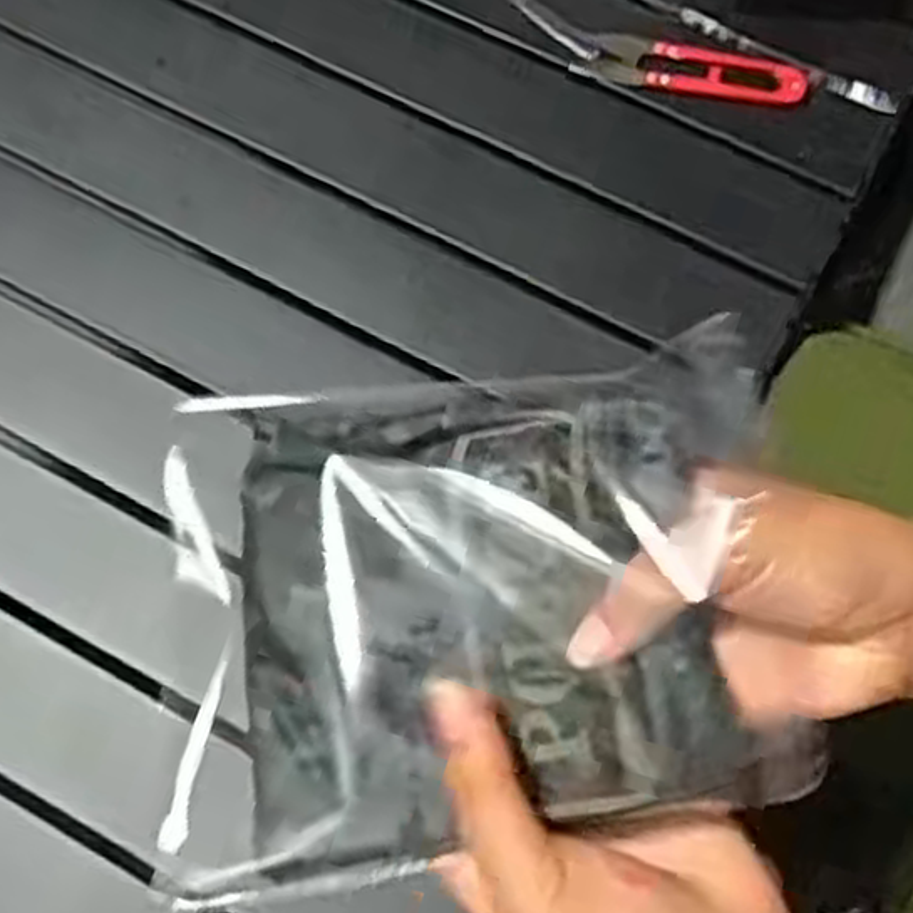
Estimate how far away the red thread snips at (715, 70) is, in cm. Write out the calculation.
Opposite edges: (594, 60), (816, 86)
Actual size: about 11.3 cm
Size in pixels = sqrt((816 - 594)^2 + (86 - 60)^2) = 224 px
Focal length: about 1210 px
Depth = focal length * actual size / size in pixels = 1210 * 11.3 / 224 = 61.0 cm
